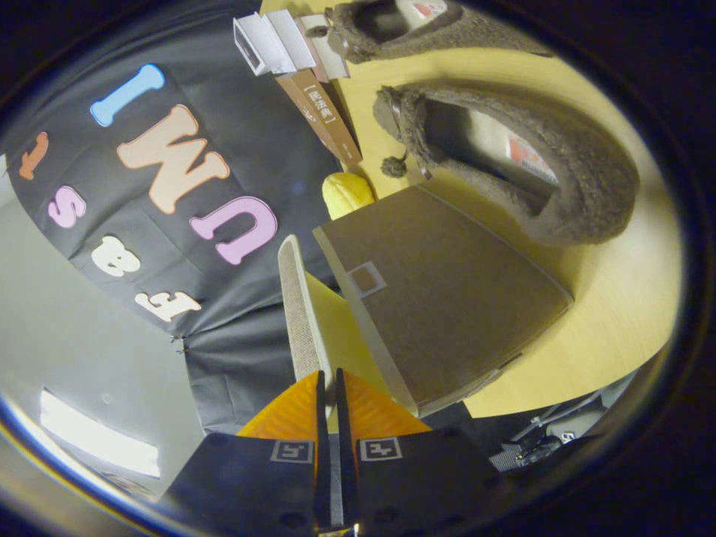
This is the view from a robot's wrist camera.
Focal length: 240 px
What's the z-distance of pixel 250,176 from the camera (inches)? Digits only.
30.9
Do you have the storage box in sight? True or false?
true
